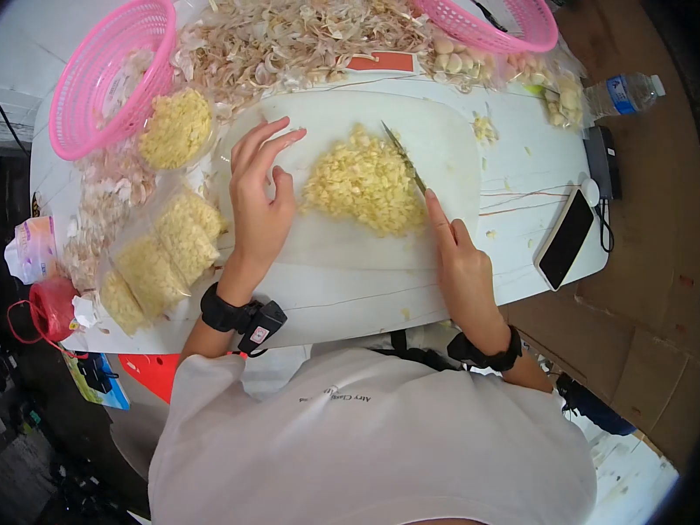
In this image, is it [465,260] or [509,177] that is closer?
[465,260]

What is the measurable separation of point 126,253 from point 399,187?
1.097ft

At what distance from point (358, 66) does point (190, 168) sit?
0.236 meters

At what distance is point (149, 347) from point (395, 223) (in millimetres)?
405

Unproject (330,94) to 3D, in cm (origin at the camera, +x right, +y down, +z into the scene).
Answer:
(-2.0, -20.2, 27.6)

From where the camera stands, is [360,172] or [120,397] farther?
[120,397]

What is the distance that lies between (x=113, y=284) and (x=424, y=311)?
0.422 meters

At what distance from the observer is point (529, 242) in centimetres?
33.1

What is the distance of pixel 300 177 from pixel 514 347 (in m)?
0.325

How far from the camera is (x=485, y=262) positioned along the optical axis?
262 millimetres

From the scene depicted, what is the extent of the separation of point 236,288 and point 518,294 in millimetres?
378

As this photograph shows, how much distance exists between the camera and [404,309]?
331 millimetres

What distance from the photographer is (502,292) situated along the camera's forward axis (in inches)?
13.29

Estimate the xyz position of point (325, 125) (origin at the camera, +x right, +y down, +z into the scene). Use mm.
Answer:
(-26, -159, 281)

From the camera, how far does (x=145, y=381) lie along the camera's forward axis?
555 millimetres

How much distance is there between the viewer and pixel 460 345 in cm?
31.5

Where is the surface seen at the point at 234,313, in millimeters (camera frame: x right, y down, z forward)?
(-122, 55, 265)

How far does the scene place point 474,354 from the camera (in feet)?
0.988

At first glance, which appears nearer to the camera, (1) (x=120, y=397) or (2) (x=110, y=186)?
(2) (x=110, y=186)

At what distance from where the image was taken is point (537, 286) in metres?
0.342

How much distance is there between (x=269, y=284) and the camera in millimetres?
312
